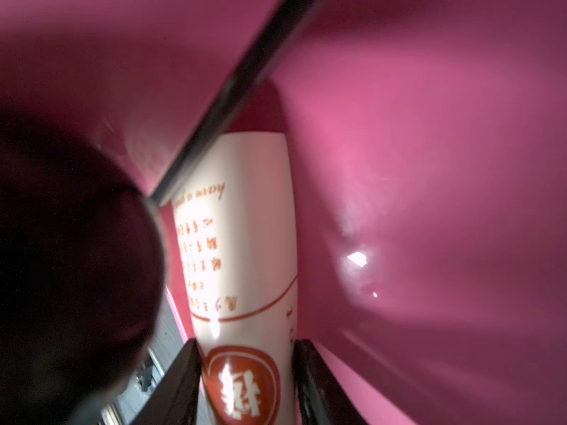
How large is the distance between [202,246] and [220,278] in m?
0.011

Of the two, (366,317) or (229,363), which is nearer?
(229,363)

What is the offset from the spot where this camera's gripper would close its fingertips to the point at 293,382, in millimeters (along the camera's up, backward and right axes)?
(-5, 10, 14)

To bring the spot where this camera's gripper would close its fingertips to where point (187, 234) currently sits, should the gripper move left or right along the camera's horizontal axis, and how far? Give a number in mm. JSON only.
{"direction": "left", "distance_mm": 20}

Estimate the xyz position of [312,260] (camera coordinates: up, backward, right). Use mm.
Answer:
(-18, -95, 11)

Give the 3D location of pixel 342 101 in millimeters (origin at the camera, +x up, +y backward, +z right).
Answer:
(26, -63, 15)

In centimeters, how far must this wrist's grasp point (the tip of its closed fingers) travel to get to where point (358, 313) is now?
4.2

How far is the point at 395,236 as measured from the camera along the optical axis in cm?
7.8

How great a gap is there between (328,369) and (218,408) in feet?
0.120

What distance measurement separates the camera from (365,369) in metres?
0.099

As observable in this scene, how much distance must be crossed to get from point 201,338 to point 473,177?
86 mm

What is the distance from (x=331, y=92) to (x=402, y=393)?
0.326 feet

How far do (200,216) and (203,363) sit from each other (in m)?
0.046

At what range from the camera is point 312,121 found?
2.75 inches

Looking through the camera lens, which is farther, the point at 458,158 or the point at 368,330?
the point at 368,330

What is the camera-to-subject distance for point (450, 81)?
55mm

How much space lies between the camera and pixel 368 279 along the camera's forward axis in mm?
88

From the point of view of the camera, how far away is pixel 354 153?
7.1 cm

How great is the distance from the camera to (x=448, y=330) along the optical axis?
0.256 feet

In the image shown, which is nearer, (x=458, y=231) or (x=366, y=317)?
(x=458, y=231)

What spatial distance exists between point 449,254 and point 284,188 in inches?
1.93

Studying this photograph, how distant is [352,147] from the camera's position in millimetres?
70

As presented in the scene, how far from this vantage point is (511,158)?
0.056 meters

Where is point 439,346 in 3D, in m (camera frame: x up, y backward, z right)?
(-0.039, -0.081, 0.048)
